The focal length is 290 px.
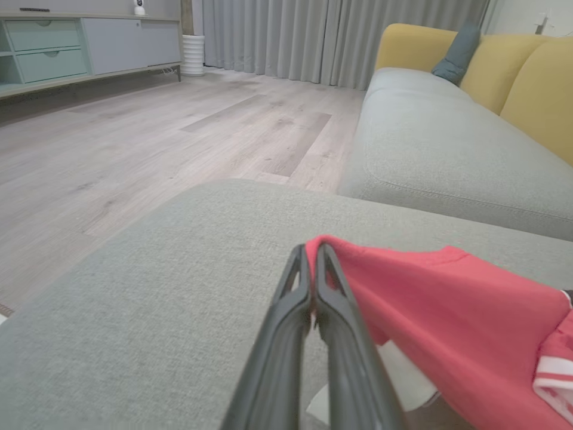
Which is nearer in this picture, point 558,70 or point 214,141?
point 558,70

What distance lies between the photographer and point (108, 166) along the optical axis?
123.2 centimetres

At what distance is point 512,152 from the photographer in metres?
0.64

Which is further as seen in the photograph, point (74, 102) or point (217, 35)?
point (217, 35)

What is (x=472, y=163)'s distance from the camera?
568 mm

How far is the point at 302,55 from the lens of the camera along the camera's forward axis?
3.38 metres

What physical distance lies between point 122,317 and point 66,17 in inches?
86.21

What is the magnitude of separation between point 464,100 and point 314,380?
154.3 centimetres

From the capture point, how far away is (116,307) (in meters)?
0.22

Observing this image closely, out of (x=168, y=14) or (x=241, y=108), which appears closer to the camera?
(x=241, y=108)

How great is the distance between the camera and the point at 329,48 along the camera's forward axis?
327.0 cm

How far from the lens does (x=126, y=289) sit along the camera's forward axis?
0.24 meters

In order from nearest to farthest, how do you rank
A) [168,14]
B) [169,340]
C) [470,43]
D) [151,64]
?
[169,340]
[470,43]
[151,64]
[168,14]

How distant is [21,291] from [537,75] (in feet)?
5.72

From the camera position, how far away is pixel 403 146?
0.64 metres

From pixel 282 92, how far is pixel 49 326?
2877 mm

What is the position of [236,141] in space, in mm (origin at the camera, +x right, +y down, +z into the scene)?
(-263, -393, 1599)

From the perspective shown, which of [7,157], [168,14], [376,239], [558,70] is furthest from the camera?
[168,14]

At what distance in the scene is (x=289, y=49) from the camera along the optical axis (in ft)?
11.14

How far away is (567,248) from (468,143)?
0.42 m

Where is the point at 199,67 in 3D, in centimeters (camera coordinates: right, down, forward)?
(-89.9, -152.8, 313.0)

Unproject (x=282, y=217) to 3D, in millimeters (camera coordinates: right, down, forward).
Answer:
(-4, 2, 337)

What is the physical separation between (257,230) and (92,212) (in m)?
0.86
